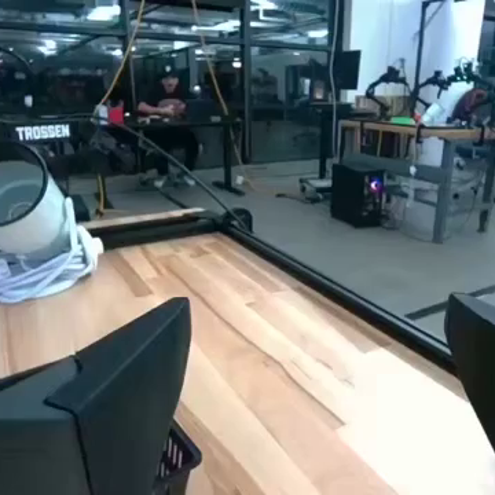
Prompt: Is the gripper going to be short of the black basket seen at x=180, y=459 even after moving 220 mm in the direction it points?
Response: No

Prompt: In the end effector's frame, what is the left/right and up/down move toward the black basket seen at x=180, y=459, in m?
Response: To center the black basket seen at x=180, y=459 on the tool axis, the gripper moves 0.072 m left and 0.149 m down.

